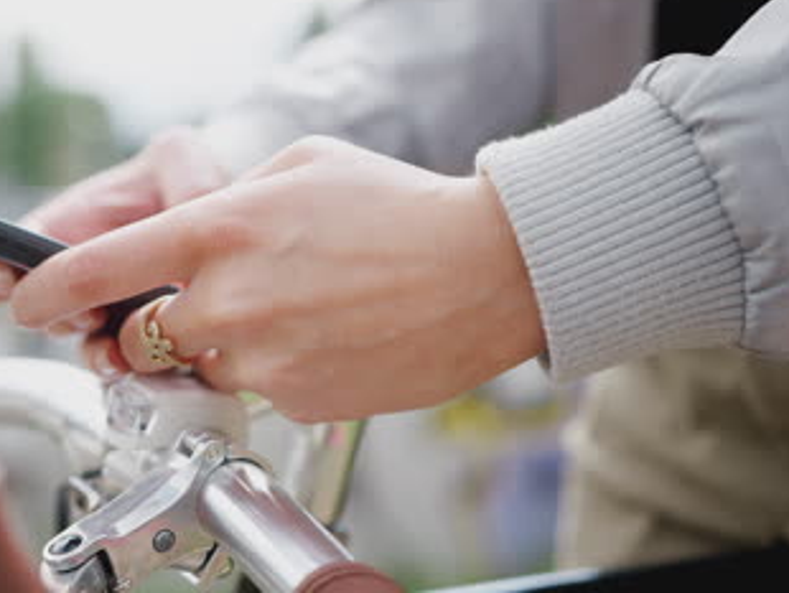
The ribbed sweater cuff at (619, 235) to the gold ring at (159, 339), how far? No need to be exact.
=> Just about 151 mm.
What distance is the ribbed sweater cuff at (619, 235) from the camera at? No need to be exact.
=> The depth is 487 mm.
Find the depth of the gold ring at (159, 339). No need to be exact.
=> 520 mm or so.
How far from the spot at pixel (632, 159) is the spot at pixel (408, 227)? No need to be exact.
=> Straight line: 72 mm.
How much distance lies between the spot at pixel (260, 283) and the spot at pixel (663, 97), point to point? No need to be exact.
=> They're about 138 mm apart.
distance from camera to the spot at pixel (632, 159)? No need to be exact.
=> Depth: 490 mm.
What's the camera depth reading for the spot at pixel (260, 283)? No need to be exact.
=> Looks like 495 mm.
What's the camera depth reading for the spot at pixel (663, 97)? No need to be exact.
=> About 492 mm from the camera.
